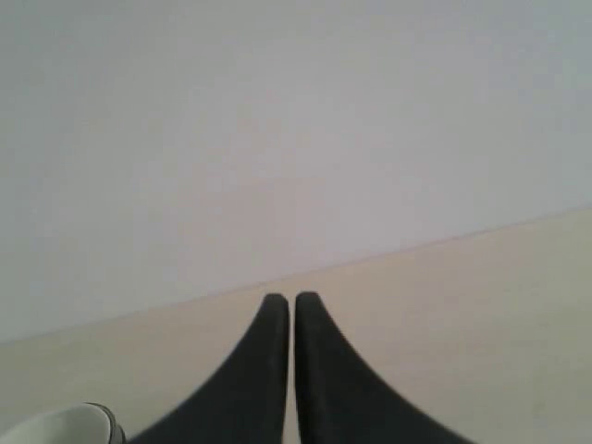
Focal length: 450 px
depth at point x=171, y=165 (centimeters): 67.3
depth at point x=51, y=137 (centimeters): 67.0
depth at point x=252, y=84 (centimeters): 62.0
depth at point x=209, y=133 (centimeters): 65.0
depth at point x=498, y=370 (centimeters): 41.9
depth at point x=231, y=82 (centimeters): 62.2
